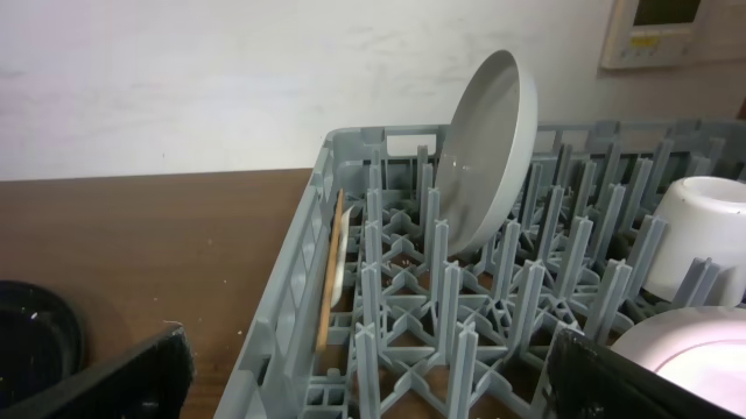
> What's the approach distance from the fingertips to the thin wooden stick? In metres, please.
0.142
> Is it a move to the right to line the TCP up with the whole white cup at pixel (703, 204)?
Yep
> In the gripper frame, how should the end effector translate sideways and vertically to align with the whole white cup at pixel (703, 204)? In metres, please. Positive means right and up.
(0.232, -0.035)
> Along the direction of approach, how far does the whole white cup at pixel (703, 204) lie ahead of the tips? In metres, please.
0.169
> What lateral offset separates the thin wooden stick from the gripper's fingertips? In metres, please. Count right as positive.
-0.036
